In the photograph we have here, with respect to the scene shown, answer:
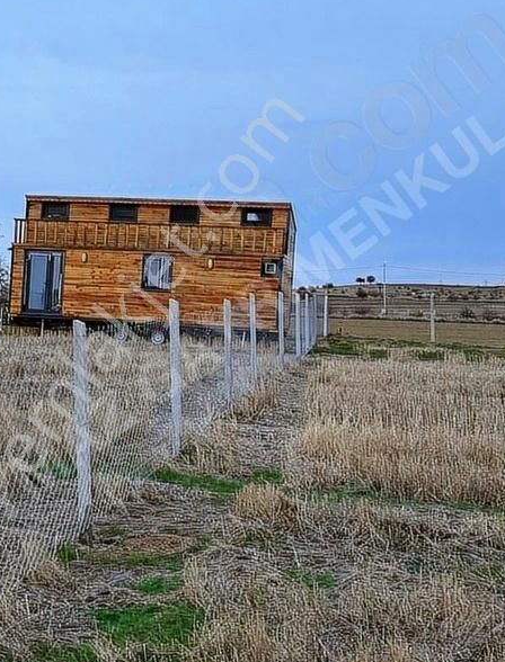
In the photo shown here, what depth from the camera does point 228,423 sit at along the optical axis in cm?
902

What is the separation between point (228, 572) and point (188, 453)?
10.5 feet

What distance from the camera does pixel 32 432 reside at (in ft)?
23.9

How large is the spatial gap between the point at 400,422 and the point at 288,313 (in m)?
13.2

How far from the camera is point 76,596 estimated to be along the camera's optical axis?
14.0ft

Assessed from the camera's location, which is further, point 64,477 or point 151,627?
point 64,477

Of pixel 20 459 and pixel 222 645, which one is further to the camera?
pixel 20 459

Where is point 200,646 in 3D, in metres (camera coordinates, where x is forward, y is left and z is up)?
(3.37, 0.20, -1.20)

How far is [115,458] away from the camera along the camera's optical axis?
6983mm

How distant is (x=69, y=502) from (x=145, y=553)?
912 millimetres

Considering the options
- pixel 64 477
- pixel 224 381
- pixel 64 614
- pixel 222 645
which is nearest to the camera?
pixel 222 645

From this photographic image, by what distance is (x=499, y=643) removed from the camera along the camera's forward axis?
12.0ft

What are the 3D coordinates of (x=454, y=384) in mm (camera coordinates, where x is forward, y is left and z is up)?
(13298, -2950, -786)

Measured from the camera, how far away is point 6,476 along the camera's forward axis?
19.9ft

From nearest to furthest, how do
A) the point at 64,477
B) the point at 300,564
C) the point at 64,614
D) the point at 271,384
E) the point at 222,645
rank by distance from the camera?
the point at 222,645
the point at 64,614
the point at 300,564
the point at 64,477
the point at 271,384

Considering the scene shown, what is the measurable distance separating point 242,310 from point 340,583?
1834 cm

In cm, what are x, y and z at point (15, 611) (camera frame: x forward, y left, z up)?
(387, 106, -125)

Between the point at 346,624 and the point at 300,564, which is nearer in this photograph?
the point at 346,624

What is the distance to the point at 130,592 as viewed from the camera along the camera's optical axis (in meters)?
4.36

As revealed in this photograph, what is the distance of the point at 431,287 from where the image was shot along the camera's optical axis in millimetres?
50891

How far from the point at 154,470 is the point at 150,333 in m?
17.0

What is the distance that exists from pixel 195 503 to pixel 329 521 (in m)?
1.10

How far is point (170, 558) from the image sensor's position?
4964mm
